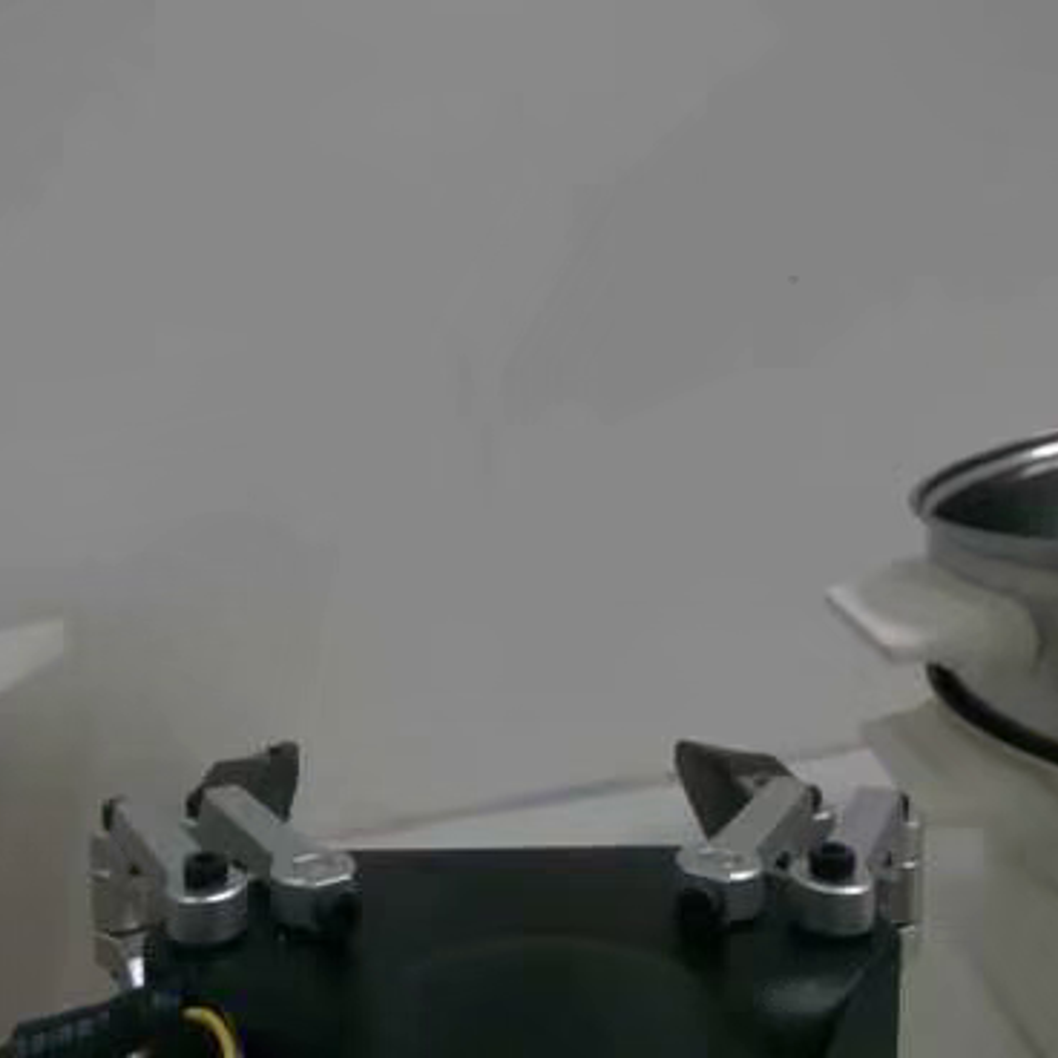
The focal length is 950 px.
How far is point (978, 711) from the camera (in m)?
0.335
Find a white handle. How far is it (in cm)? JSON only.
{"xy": [932, 619], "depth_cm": 31.3}
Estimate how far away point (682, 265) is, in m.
0.619
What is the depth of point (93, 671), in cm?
70.3
